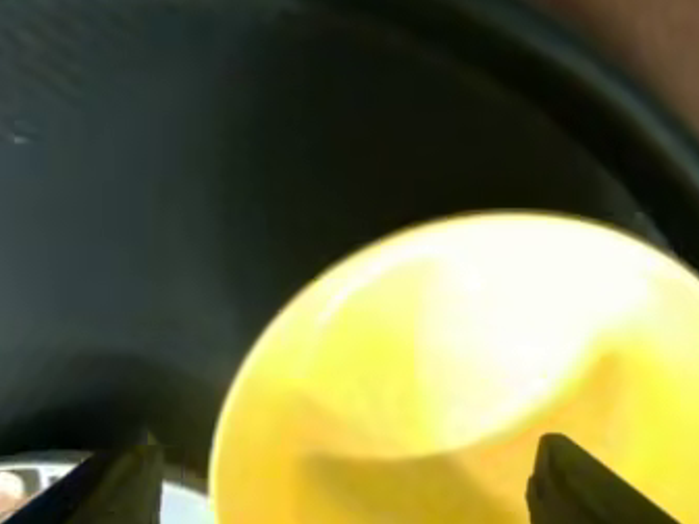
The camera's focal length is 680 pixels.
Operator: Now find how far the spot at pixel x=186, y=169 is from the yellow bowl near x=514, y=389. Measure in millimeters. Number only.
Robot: 106
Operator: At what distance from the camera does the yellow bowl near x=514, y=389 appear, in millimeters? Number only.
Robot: 186
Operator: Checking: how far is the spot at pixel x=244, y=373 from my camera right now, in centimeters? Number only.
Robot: 14.3
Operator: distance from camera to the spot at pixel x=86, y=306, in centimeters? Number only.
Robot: 18.5
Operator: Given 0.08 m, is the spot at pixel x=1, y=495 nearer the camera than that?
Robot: Nope.
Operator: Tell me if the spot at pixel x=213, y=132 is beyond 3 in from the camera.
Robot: Yep.
